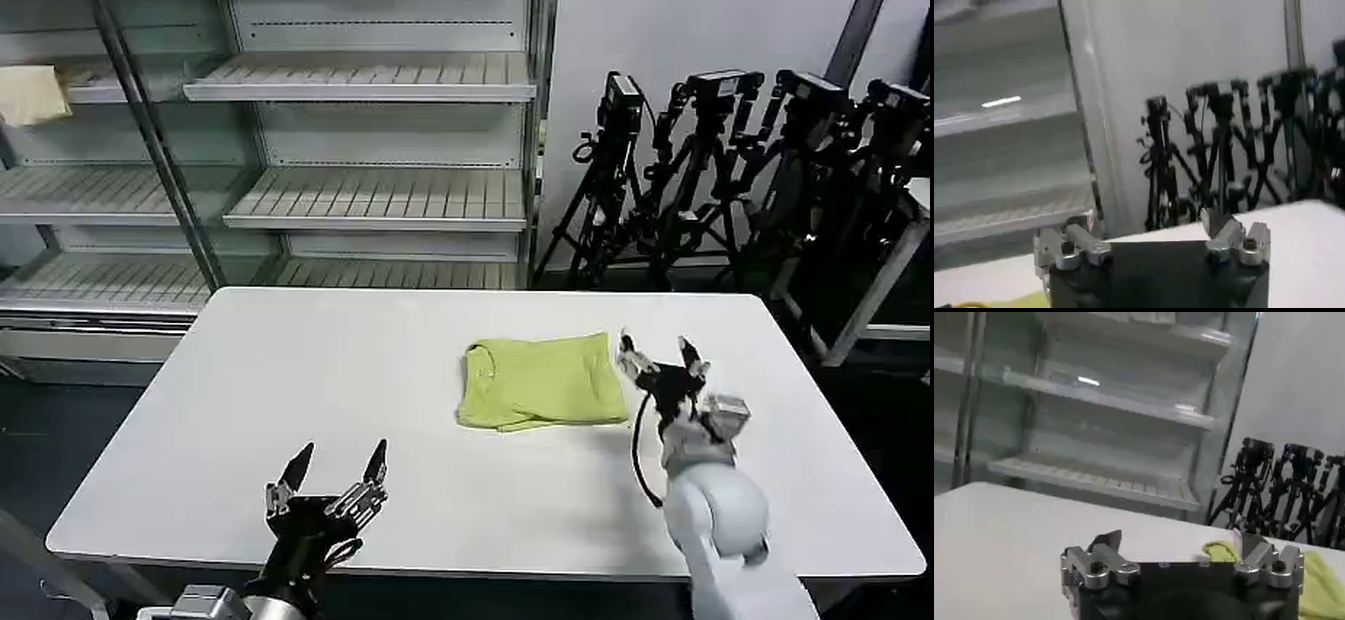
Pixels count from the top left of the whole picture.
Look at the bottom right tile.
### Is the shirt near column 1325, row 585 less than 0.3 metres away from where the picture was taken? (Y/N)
N

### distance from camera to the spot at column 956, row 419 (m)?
Looks like 1.49 metres.

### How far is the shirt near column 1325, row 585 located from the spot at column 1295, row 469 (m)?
It's about 0.96 metres.

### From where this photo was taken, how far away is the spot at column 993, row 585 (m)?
Approximately 0.37 metres.

